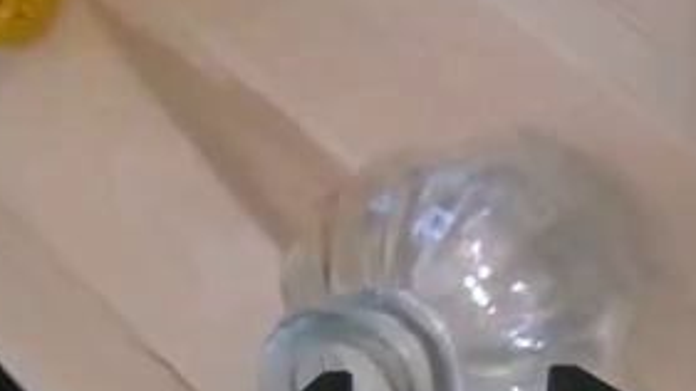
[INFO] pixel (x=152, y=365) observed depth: 23 centimetres
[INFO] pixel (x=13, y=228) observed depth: 25 centimetres
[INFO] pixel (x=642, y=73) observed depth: 16 centimetres
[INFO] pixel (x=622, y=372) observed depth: 17 centimetres
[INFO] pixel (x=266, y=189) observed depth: 21 centimetres
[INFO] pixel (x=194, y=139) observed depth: 22 centimetres
